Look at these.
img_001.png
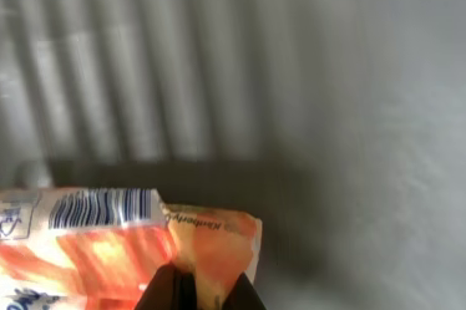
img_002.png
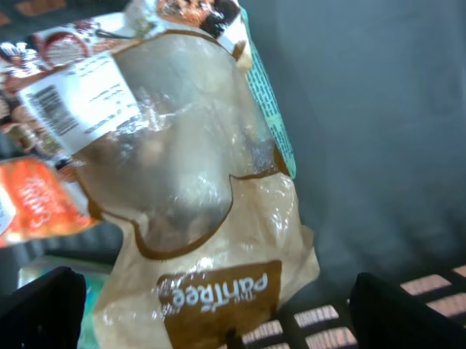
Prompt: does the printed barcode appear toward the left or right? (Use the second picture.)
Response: left

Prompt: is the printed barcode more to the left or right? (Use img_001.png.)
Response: left

